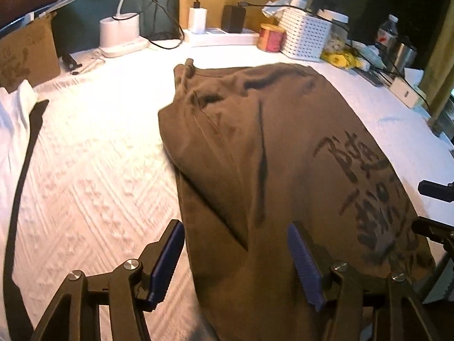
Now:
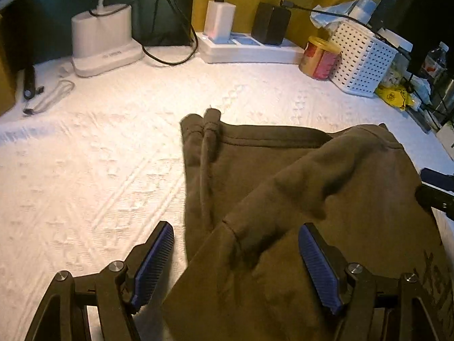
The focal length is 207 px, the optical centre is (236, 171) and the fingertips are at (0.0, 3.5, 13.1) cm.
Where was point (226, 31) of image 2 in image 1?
[202, 26]
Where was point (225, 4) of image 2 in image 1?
[200, 9]
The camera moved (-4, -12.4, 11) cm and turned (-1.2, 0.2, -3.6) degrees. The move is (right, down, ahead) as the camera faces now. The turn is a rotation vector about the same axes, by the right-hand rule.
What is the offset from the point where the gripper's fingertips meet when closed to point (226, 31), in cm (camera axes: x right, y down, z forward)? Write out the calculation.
In image 1: (202, 26)
Lens distortion: too large to triangulate
Depth ≈ 24.0 cm
Right of the camera ≈ -1.4 cm
Down from the camera ≈ -19.4 cm
From the fingertips = (right, down, depth) − fingertips = (-1.4, -19.4, 24.0) − (0.0, 3.5, 13.1) = (-1.4, -22.9, 10.9) cm
If I closed now, would that point be between the fingertips? no
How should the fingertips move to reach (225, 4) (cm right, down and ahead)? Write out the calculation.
In image 1: (200, 9)
Lens distortion: too large to triangulate
Depth ≈ 20.9 cm
Right of the camera ≈ -1.5 cm
Down from the camera ≈ -22.1 cm
From the fingertips = (right, down, depth) − fingertips = (-1.5, -22.1, 20.9) − (0.0, 3.5, 13.1) = (-1.5, -25.6, 7.8) cm
If I closed now, would that point be between the fingertips? no
